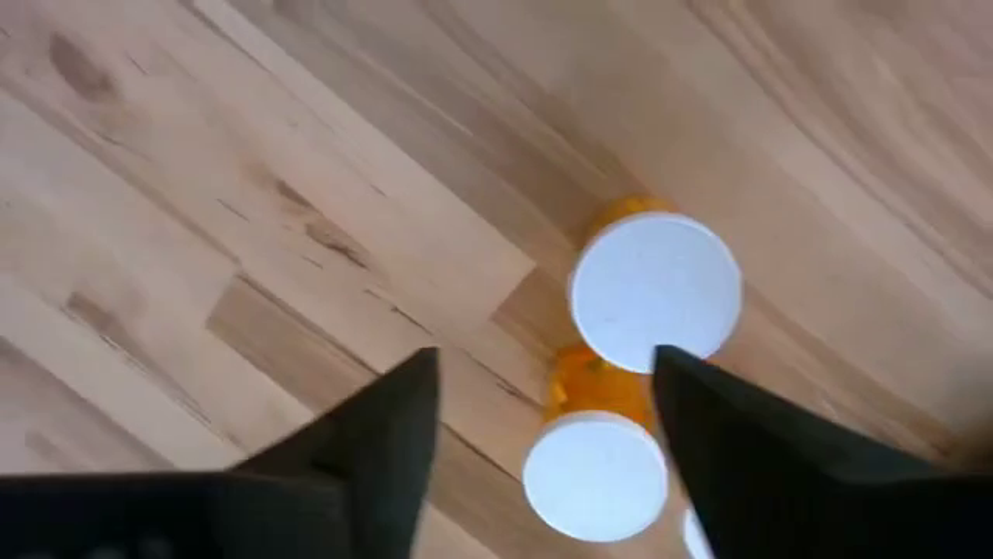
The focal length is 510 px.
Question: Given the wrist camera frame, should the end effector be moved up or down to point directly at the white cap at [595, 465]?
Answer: Down in the wrist-cam view.

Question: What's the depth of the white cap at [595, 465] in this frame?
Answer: It's about 15.6 cm away.

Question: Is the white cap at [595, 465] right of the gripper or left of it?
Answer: Right, judging by the image.

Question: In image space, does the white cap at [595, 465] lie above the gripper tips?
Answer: No.

